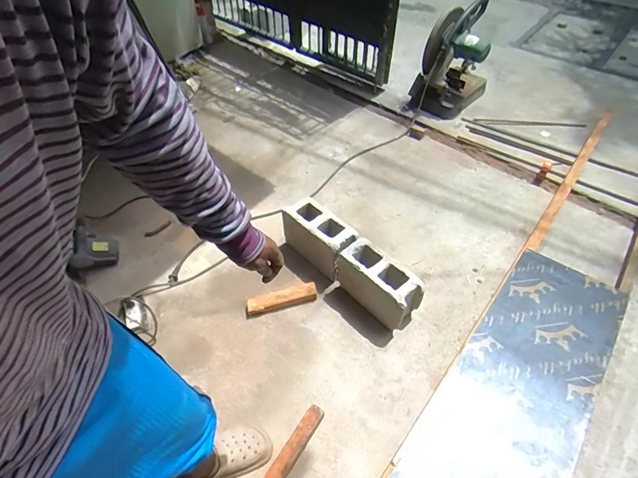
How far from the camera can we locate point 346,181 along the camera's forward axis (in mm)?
1828

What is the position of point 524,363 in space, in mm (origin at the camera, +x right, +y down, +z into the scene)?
(627, 380, 1198)

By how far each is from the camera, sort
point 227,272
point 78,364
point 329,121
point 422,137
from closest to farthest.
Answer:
1. point 78,364
2. point 227,272
3. point 422,137
4. point 329,121

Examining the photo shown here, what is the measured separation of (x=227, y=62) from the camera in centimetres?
266.7

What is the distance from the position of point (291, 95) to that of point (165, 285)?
4.554 ft

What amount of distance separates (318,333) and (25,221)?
1.137m

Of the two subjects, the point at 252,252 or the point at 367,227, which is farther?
the point at 367,227

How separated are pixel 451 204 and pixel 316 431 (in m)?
1.083

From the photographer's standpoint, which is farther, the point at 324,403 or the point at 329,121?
the point at 329,121

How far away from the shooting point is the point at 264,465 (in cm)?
104.4

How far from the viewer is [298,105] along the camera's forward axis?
224.5cm

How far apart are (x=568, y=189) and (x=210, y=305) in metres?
1.628

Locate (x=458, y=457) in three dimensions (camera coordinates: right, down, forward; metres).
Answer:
(0.373, 0.585, 1.046)

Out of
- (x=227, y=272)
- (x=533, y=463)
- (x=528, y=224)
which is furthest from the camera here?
(x=528, y=224)

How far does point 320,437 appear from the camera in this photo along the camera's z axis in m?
1.107

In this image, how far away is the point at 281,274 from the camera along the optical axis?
1.472m

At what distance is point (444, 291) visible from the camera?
1.423m

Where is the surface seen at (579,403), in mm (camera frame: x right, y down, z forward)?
(735, 463, 1105)

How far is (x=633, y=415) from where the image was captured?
3.757ft

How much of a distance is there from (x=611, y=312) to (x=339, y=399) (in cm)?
93.7

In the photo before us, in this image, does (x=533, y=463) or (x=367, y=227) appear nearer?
(x=533, y=463)

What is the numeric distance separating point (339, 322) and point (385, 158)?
97.8cm

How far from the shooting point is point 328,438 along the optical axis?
3.629ft
